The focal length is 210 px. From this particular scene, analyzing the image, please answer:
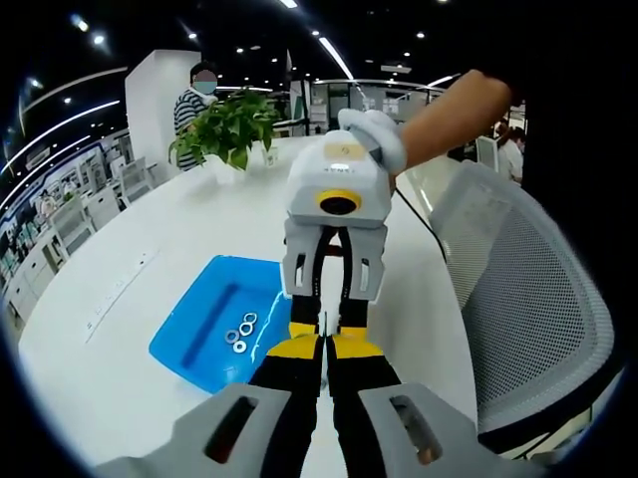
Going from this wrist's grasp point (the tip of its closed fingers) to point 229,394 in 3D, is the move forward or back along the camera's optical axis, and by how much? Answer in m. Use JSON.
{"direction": "back", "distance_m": 0.067}

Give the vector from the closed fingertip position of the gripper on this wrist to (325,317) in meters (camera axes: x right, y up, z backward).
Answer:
(-0.001, -0.035, -0.129)

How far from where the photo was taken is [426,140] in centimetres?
21.3

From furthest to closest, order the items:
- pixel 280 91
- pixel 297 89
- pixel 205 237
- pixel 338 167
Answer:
1. pixel 280 91
2. pixel 297 89
3. pixel 205 237
4. pixel 338 167

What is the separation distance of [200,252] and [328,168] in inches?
13.93

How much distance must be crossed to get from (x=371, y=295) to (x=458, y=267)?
275 millimetres

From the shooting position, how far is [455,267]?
1.116ft

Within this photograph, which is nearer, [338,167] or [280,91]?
[338,167]

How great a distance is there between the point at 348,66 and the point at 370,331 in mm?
5986

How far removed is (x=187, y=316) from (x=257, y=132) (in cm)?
58.6

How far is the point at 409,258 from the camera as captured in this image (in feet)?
1.073

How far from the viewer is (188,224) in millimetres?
462

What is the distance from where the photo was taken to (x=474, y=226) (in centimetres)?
32.2

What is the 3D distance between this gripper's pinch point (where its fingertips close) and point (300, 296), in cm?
5.3

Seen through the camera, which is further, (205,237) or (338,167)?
(205,237)

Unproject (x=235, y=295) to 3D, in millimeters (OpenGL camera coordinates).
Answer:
(-124, -78, -272)

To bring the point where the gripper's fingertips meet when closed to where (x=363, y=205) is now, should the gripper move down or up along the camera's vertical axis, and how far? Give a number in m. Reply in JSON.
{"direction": "up", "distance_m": 0.081}

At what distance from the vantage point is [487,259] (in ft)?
0.882

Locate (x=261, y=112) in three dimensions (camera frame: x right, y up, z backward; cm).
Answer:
(-20.6, 42.8, -58.7)

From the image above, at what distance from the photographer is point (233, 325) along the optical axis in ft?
0.758

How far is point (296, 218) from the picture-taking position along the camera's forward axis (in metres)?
0.161

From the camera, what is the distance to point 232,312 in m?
0.248

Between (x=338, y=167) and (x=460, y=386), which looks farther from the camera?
(x=460, y=386)

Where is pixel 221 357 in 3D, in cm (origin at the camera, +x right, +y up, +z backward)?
(-11.6, -13.4, -19.3)

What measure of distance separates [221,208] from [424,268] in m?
0.505

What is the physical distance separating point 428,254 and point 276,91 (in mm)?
5921

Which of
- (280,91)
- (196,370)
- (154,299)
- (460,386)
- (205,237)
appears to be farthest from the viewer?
(280,91)
